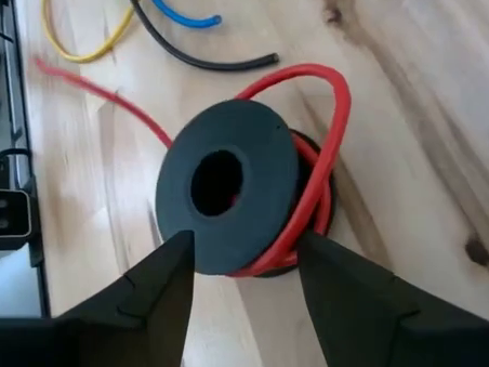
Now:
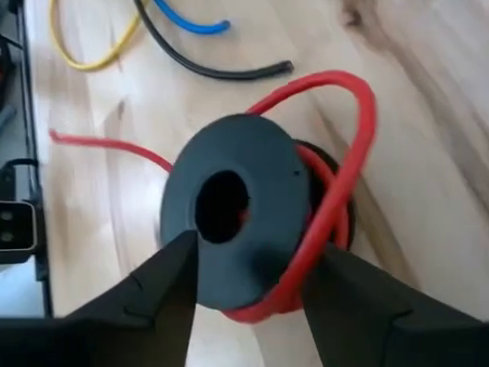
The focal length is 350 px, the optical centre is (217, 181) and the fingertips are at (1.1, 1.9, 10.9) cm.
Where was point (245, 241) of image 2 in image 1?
[237, 215]
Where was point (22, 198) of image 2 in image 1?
[16, 187]
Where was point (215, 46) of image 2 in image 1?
[207, 39]
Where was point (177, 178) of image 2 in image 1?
[173, 159]
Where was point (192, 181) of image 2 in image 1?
[187, 161]
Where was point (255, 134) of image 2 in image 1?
[247, 117]
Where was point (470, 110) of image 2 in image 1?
[433, 99]
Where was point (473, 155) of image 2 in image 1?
[436, 138]
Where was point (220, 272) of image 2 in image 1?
[214, 243]
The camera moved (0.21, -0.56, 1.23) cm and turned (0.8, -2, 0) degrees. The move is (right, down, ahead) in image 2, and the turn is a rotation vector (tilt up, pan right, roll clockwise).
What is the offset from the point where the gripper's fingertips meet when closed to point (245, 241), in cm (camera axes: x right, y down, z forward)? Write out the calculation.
In image 1: (237, 215)
Lens distortion: small
Without the rotation = (237, 215) rotated by (-0.8, 2, 0) degrees = (249, 220)
Parallax in y = 220 − 241 = -21 px
Pixels from centre = 220 − 181 = 39 px
Depth = (focal length × move down − pixels from centre × move ahead) ÷ parallax = (350 × (-0.56) − 39 × 1.23) ÷ (-21) = (-196 − 47.97) ÷ (-21) = -243.97 ÷ (-21) = 11.6 cm
Right of the camera = (x − centre x) × depth ÷ focal length = (245 − 217) × 11.6 ÷ 350 = 0.9 cm
Down from the camera = (y − centre y) × depth ÷ focal length = (241 − 181) × 11.6 ÷ 350 = 2.0 cm
From the fingertips = (right, down, depth) − fingertips = (0.9, 2.0, 11.6) − (1.1, 1.9, 10.9) = (-0.2, 0.1, 0.7) cm
Would closing now pinch that exact spot? maybe
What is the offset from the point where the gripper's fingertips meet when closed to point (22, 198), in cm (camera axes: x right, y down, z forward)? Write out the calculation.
In image 1: (16, 187)
Lens distortion: small
Without the rotation = (16, 187) rotated by (-0.8, 2, 0) degrees = (32, 192)
Parallax in x = 32 − 22 = 10 px
Pixels from centre = 32 − 217 = -185 px
Depth = (focal length × move right − pixels from centre × move ahead) ÷ parallax = (350 × 0.21 − (-185) × 1.23) ÷ 10 = (73.5 − (-227.55)) ÷ 10 = 301.05 ÷ 10 = 30.1 cm
Right of the camera ≈ -16.9 cm
Down from the camera ≈ 1.5 cm
From the fingertips = (right, down, depth) − fingertips = (-16.9, 1.5, 30.1) − (1.1, 1.9, 10.9) = (-18.0, -0.4, 19.2) cm
Would closing now pinch that exact spot? no
